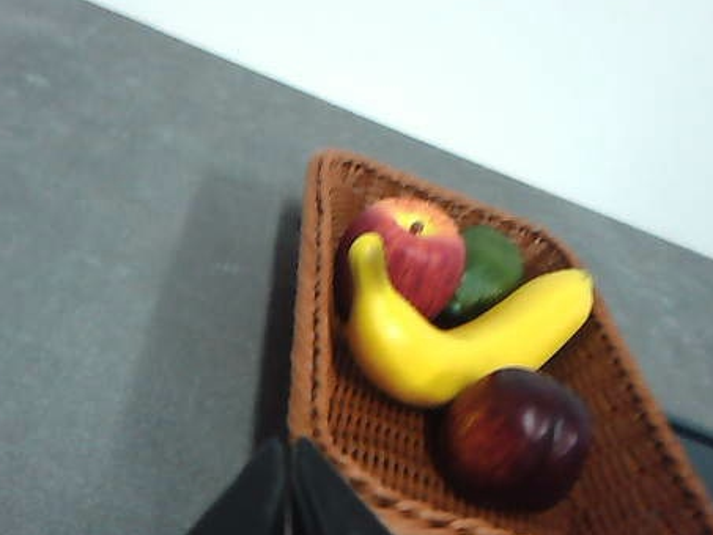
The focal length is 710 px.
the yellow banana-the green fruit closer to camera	The yellow banana
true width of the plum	2.6 inches
